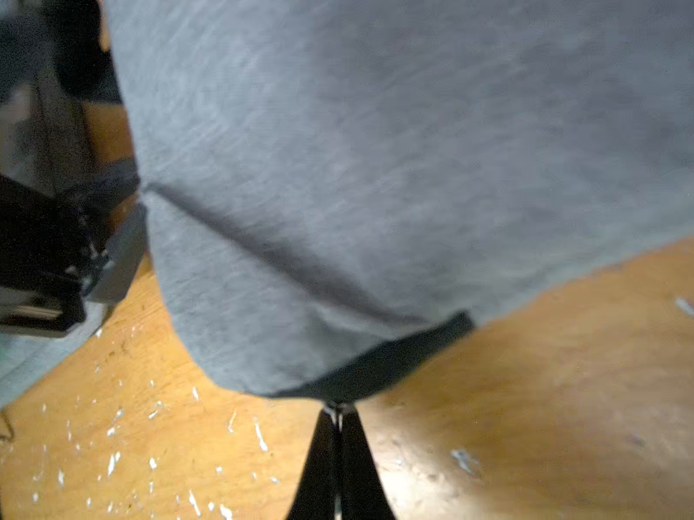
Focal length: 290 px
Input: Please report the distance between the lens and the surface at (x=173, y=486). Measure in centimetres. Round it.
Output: I'd estimate 16 centimetres.
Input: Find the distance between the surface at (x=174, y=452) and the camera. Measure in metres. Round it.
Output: It's about 0.16 metres away.
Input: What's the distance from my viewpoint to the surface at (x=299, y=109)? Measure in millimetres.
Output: About 86 millimetres from the camera.
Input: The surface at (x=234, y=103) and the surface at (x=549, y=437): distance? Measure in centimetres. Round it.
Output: 14 centimetres
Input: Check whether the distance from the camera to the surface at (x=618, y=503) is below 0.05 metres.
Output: Nope
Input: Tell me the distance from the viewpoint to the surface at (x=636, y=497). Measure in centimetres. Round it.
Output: Around 9 centimetres.
